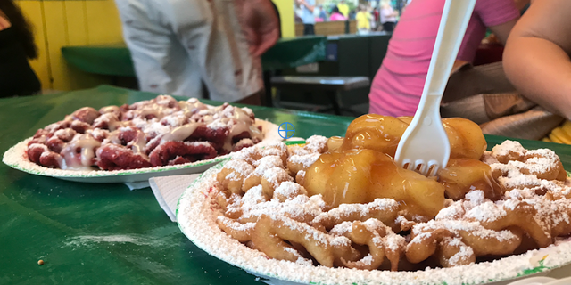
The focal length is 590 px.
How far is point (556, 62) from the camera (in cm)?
52.0
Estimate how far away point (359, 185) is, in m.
0.369
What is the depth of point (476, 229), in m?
0.351
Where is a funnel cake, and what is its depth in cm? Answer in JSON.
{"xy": [143, 134], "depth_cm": 48.6}
